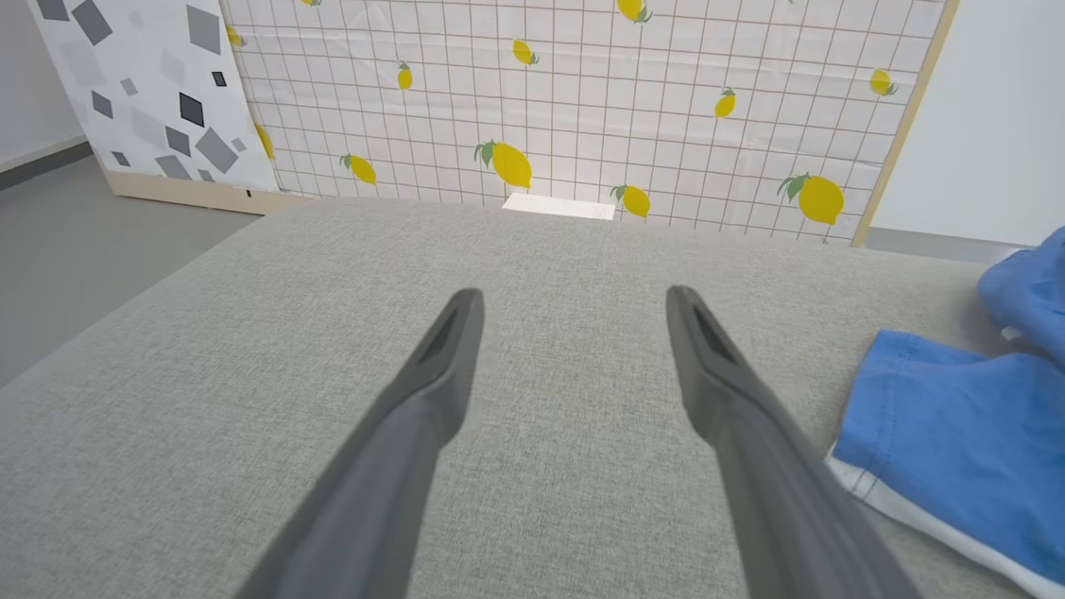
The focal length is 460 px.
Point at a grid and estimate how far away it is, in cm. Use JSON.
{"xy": [566, 68], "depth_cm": 81.6}
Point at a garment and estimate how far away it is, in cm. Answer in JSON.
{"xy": [1011, 436], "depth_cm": 18.8}
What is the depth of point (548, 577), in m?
0.167
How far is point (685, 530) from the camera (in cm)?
17.9
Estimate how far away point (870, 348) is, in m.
0.249
